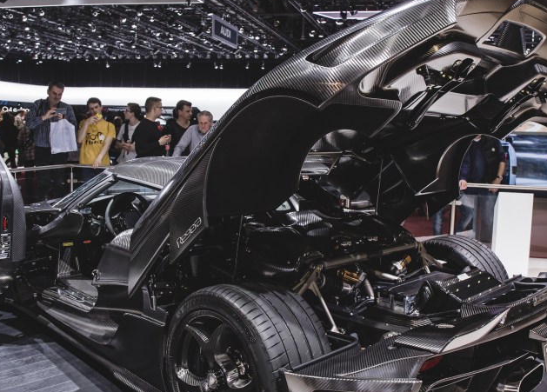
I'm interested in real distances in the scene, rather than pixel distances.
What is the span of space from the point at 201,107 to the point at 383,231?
19630 millimetres

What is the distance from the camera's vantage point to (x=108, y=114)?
17.5m

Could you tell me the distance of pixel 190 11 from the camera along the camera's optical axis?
55.6 ft

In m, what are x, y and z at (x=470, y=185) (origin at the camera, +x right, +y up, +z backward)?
(2.43, 0.13, -6.54)

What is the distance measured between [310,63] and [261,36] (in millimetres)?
17828

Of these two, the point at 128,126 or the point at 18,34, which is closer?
the point at 128,126

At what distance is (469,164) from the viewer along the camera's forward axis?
6834 mm

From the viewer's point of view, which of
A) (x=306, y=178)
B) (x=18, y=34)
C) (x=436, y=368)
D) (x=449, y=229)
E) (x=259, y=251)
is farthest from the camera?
(x=18, y=34)

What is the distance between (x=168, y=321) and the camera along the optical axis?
276cm

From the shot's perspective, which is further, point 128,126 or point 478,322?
point 128,126

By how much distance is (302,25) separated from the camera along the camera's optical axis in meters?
17.7

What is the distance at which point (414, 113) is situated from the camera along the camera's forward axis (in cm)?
244

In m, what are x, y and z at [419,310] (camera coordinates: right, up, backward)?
(0.70, -0.55, -2.54)

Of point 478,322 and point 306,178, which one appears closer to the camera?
point 478,322

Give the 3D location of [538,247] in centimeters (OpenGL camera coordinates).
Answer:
(349, -67, -698)

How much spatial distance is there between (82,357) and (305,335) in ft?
6.82

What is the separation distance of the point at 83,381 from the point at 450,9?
2978 millimetres

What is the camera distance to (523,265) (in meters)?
5.94

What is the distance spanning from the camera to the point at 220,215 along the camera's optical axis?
2.44 m

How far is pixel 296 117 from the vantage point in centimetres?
208

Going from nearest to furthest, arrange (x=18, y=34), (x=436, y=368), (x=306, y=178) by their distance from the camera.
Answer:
(x=436, y=368), (x=306, y=178), (x=18, y=34)

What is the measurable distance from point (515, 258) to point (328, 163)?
364 cm

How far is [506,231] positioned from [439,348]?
450cm
